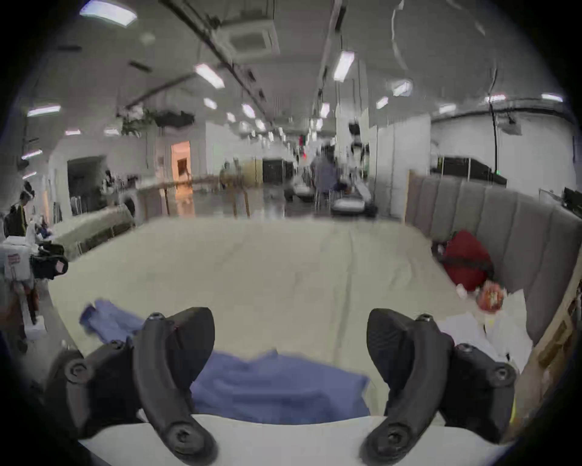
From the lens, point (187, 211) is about 3.9 m away.
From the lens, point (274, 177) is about 7.9 m away.
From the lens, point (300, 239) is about 0.8 m away.
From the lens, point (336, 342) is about 0.3 m away.
